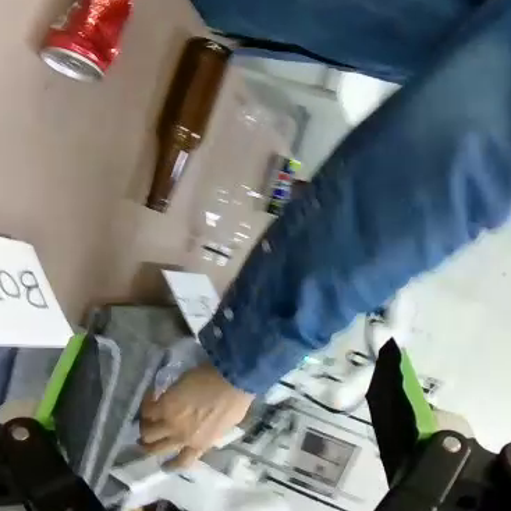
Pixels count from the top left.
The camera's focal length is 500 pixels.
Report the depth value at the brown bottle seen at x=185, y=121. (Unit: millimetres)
roughly 526 millimetres
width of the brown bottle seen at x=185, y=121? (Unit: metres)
roughly 0.052 metres
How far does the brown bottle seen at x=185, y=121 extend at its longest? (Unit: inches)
roughly 7.7 inches
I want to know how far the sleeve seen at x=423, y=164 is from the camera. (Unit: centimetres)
roughly 34.2 centimetres
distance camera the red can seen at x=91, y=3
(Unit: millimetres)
roughly 352 millimetres
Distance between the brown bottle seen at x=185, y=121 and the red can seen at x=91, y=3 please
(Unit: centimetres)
roughly 19.5 centimetres
